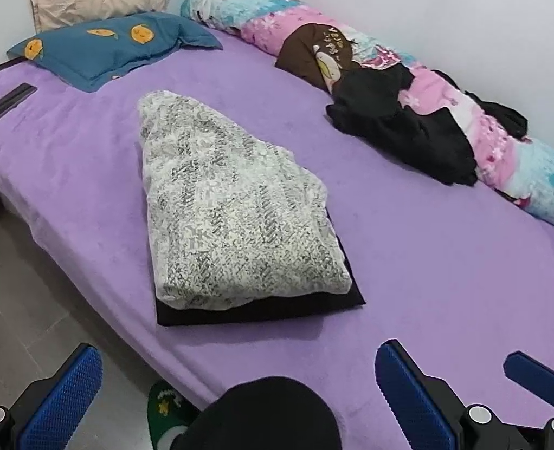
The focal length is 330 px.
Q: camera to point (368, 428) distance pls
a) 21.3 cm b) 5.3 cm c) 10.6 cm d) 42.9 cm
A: d)
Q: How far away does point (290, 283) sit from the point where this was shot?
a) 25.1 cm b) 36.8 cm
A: b)
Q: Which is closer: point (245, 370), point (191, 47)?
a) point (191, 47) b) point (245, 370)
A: b)
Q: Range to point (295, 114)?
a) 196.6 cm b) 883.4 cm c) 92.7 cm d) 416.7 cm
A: c)
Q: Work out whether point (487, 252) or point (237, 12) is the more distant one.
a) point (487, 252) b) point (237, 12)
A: b)
